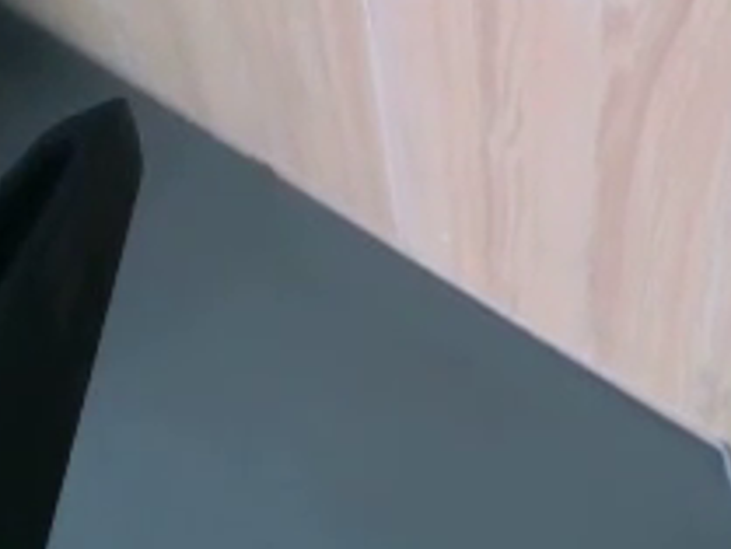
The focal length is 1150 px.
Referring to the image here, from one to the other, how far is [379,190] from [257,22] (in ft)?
0.63

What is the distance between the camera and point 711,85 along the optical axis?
699mm

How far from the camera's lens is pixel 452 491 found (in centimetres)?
105.6

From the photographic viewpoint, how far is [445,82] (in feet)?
2.88

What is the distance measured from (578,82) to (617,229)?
140mm

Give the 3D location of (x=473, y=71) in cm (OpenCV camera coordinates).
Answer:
(8.5, -15.1, 84.3)

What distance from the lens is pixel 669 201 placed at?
0.80 metres

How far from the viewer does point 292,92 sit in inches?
40.98

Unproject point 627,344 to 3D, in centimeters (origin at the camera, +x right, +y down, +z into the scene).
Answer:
(23.0, 6.2, 97.4)

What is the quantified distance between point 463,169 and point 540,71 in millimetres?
166

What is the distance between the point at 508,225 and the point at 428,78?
0.498ft

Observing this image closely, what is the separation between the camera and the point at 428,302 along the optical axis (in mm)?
1161

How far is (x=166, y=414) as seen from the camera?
1.13 metres

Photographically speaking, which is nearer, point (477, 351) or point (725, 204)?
point (725, 204)

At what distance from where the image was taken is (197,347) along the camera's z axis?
1.17m

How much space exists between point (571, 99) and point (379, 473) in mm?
436

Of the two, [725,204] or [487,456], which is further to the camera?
[487,456]

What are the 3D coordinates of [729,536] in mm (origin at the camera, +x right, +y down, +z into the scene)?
(327, 233, 1006)

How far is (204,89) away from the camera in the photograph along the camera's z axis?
1.15m

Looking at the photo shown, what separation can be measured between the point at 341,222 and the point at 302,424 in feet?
0.77
